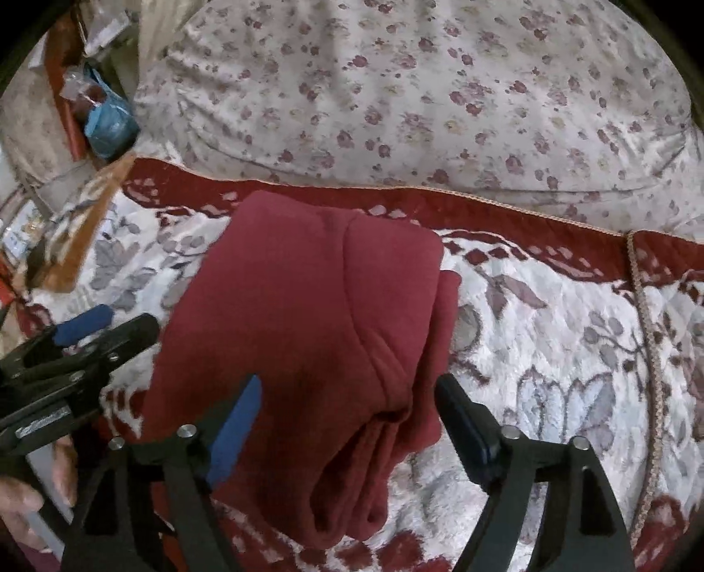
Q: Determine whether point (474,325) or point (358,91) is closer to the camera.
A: point (474,325)
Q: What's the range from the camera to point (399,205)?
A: around 35.3 centimetres
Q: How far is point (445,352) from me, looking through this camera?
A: around 15.6 centimetres
